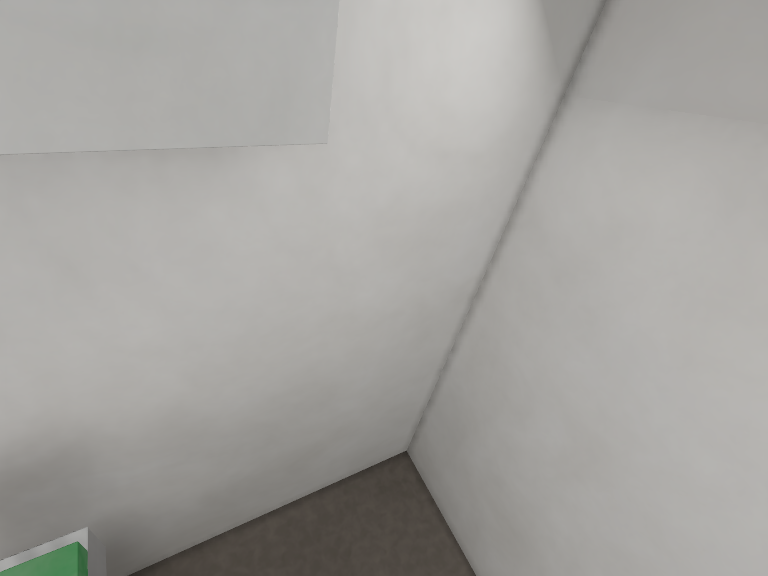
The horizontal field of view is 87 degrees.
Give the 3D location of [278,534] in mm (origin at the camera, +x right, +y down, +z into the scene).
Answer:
(-480, 1121, 1822)

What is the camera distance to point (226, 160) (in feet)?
2.358

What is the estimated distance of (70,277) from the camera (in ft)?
2.378

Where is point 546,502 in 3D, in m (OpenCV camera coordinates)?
(0.545, 0.719, 1.344)

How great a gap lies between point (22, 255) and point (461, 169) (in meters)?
0.899

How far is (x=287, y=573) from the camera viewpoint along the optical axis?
1720 mm

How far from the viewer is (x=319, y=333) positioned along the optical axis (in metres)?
1.173

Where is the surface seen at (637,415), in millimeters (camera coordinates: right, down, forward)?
(633, 319, 1001)

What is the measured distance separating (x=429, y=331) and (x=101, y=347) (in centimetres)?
98.7

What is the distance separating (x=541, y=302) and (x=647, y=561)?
0.728m

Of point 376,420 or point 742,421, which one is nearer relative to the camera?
point 742,421

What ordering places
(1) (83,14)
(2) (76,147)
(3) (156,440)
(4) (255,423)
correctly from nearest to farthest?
1. (1) (83,14)
2. (2) (76,147)
3. (3) (156,440)
4. (4) (255,423)

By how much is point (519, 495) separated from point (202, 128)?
153.1 centimetres

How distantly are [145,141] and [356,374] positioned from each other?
107.6cm

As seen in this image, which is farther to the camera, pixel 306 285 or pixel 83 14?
pixel 306 285

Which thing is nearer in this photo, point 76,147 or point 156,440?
point 76,147

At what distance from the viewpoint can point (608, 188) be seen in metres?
0.953

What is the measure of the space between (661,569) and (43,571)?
132.3 centimetres

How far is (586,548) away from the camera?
1.231 metres

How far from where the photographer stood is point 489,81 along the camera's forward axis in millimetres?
873

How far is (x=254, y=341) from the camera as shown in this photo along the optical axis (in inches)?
41.93

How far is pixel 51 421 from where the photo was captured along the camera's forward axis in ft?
3.021

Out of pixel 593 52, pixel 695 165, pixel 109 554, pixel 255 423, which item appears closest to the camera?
pixel 695 165
